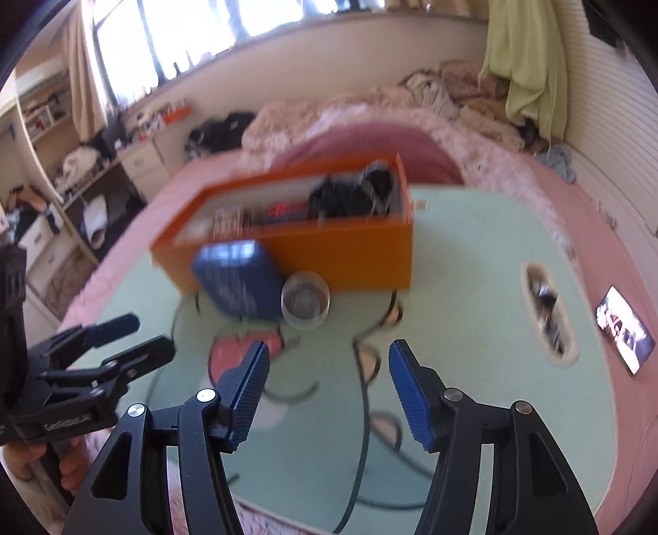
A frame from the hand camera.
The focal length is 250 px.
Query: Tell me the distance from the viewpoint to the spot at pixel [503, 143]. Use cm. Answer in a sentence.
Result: The z-distance from the camera to the spot at pixel [503, 143] is 70.3 cm.
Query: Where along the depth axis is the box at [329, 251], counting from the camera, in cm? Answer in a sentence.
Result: From the viewpoint of this photo, the box at [329, 251] is 17.1 cm away.
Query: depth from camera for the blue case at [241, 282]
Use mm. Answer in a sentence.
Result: The camera sees the blue case at [241, 282] at a depth of 165 mm.
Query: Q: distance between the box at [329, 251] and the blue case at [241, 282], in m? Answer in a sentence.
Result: The vector from the box at [329, 251] to the blue case at [241, 282] has a length of 0.064 m.
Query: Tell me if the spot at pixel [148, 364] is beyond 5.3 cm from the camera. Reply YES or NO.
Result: YES
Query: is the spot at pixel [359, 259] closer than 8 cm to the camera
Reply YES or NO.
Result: NO
